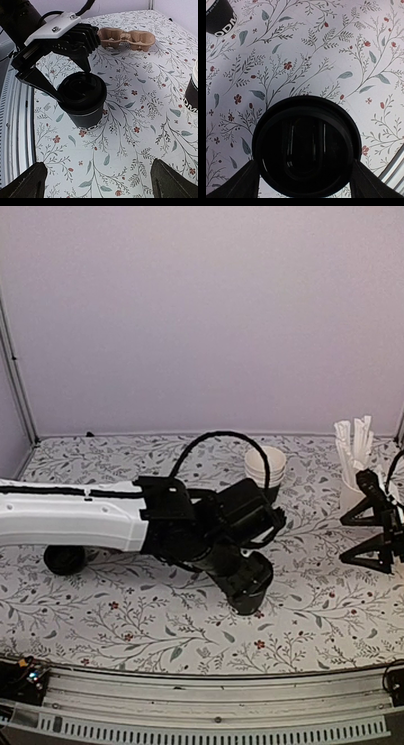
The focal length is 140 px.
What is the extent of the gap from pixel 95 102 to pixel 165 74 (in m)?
0.28

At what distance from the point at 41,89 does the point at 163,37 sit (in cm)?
54.6

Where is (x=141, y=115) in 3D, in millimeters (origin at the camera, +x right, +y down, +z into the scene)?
(102, 40, 323)

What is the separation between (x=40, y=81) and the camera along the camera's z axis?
174 mm

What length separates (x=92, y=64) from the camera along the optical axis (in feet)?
1.46

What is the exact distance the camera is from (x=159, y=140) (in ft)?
0.92

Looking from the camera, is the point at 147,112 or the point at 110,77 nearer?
the point at 147,112

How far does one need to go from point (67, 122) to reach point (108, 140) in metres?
0.11

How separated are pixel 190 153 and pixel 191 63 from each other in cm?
31.7

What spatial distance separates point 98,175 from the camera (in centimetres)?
25.5

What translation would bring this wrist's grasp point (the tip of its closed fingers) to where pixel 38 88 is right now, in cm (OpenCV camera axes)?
(-8.4, -6.6, 8.9)

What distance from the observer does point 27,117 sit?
1.146 feet

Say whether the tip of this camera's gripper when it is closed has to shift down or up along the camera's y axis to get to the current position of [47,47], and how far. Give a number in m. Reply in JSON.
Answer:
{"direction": "up", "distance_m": 0.117}

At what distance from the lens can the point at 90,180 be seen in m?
0.25

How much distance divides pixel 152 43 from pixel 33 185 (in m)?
0.47

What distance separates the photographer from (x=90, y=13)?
0.73 meters

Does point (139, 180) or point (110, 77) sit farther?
point (110, 77)

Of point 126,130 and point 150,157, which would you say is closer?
point 150,157

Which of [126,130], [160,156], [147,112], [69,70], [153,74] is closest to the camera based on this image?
[160,156]

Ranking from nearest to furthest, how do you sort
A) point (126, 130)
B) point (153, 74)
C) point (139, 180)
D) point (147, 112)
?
point (139, 180), point (126, 130), point (147, 112), point (153, 74)

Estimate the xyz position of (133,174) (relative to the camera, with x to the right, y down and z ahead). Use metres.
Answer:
(0.069, 0.151, 0.248)

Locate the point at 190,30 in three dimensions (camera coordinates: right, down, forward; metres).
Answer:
(0.459, -0.339, 0.544)

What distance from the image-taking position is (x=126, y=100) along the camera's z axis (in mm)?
352

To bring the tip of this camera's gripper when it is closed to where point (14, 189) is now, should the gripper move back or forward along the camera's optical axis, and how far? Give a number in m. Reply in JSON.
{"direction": "back", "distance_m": 0.039}

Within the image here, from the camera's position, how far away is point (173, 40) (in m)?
0.50

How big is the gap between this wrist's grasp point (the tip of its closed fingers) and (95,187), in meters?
0.19

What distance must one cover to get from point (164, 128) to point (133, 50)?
0.30 meters
